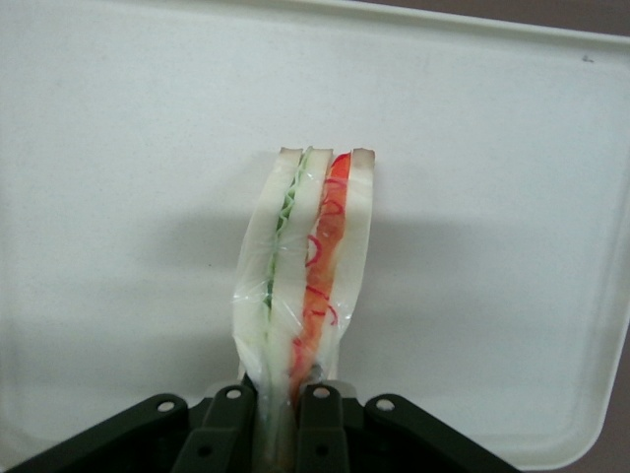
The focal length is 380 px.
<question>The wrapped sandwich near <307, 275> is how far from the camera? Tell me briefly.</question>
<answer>In camera coordinates, the wrapped sandwich near <307, 275> has a depth of 0.137m.</answer>
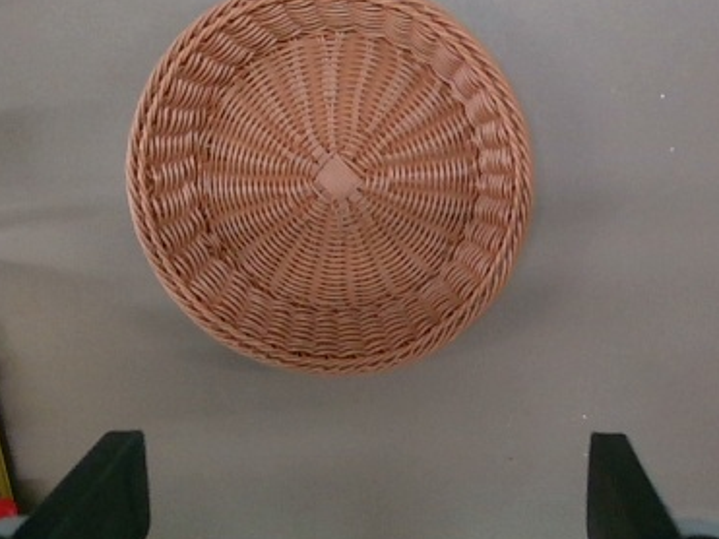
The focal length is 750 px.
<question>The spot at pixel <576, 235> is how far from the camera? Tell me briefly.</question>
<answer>In camera coordinates, the spot at pixel <576, 235> has a depth of 0.594m.</answer>
